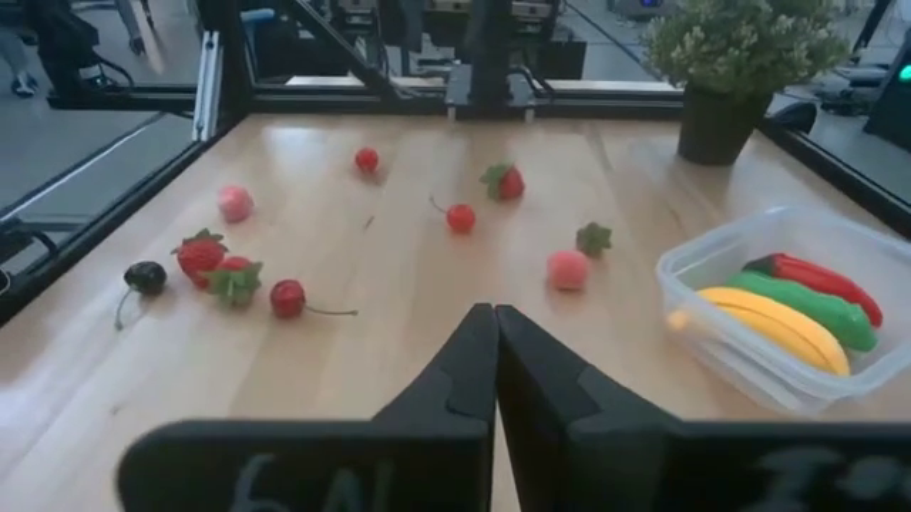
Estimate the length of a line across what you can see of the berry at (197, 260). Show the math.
Real span ≈ 3.8 cm
Endpoints: (185, 273), (221, 236)
Span in the image = sqrt((221 - 185)^2 + (273 - 236)^2) = 52 px
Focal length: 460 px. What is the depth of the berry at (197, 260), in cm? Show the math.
Distance from the camera = focal length * real span / span in the image = 460 * 3.8 / 52 = 33.6 cm
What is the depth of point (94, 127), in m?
3.26
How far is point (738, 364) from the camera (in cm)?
27.5
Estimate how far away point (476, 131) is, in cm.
61.9
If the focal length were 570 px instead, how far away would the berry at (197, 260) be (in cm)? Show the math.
Distance from the camera = focal length * real span / span in the image = 570 * 3.8 / 52 = 41.7 cm
